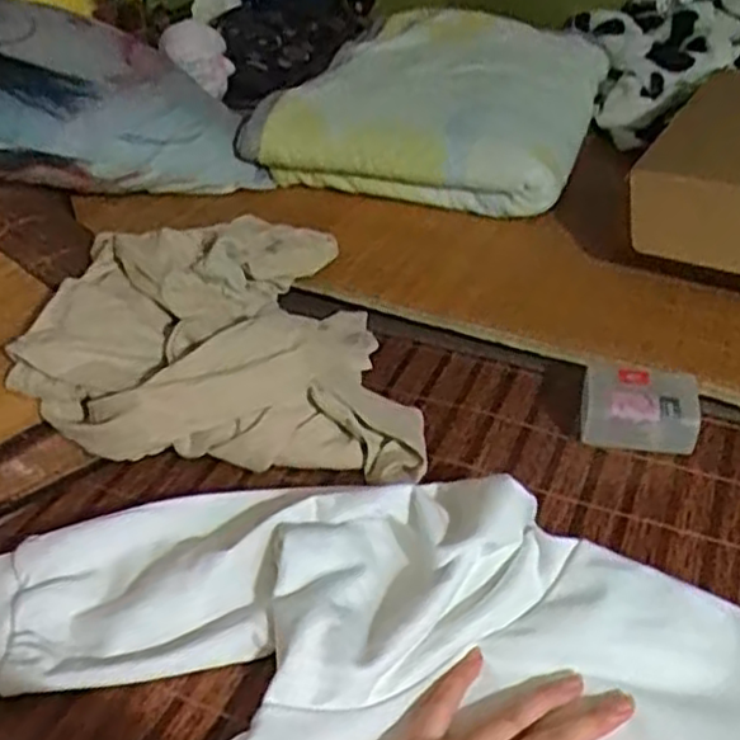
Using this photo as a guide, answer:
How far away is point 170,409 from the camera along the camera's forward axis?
58.9 cm

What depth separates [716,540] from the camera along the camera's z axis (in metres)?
0.58

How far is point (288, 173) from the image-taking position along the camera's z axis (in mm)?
886

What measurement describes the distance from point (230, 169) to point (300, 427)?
37.7cm

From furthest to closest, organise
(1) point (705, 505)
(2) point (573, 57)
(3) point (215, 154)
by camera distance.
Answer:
(2) point (573, 57) > (3) point (215, 154) > (1) point (705, 505)

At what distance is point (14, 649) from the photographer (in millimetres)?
509

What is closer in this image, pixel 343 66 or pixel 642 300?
pixel 642 300

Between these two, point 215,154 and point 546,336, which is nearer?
point 546,336

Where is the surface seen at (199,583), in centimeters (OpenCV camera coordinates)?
(-10.6, 13.2, 53.2)

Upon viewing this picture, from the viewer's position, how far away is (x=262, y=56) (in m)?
1.18

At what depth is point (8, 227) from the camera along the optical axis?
807 mm

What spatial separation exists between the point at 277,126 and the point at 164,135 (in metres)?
0.12

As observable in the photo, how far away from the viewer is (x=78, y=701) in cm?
49.5

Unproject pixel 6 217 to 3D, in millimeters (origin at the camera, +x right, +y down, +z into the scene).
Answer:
(-334, -140, 801)

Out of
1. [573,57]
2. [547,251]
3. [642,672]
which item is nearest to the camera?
[642,672]

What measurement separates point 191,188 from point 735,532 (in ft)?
2.03

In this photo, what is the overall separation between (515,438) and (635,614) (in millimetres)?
183

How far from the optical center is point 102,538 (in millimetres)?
575

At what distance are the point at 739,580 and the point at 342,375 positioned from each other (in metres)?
0.31

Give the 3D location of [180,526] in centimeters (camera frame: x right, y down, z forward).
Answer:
(-13.0, 10.7, 58.9)

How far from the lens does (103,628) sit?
1.729ft

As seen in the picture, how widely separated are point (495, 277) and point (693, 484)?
0.27 metres

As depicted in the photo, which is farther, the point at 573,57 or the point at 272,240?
the point at 573,57
